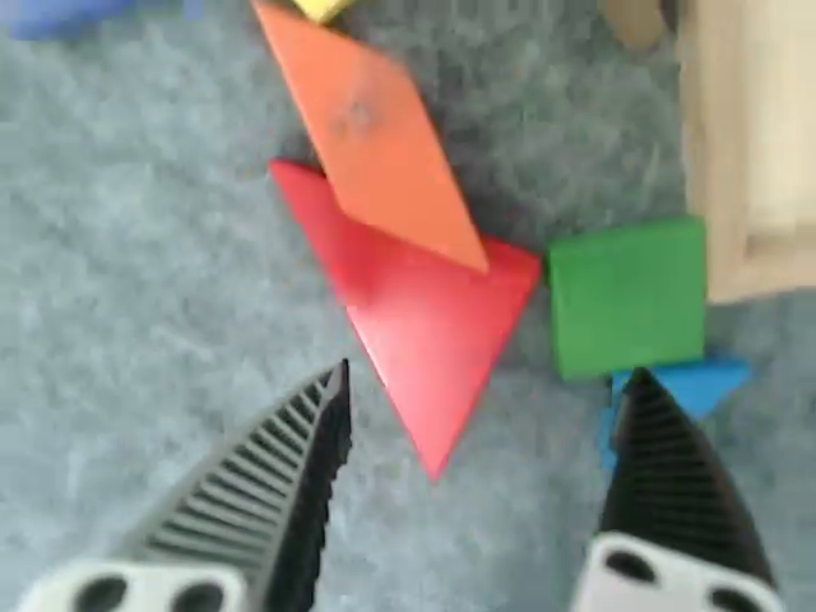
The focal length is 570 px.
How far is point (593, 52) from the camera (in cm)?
12.9
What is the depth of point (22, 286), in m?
0.149
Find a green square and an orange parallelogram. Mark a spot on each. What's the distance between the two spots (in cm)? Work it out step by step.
Green square: at (626, 295), depth ~ 14.0 cm
Orange parallelogram: at (376, 134), depth ~ 12.5 cm
Gap in the image plane ~ 6.9 cm
Depth gap = 14.0 - 12.5 = 1.5 cm
Distance = sqrt(gap in the image plane**2 + depth gap**2) = sqrt(6.9**2 + 1.5**2) = 7.1 cm
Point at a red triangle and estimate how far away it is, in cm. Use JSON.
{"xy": [427, 324], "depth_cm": 13.9}
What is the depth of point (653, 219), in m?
0.142
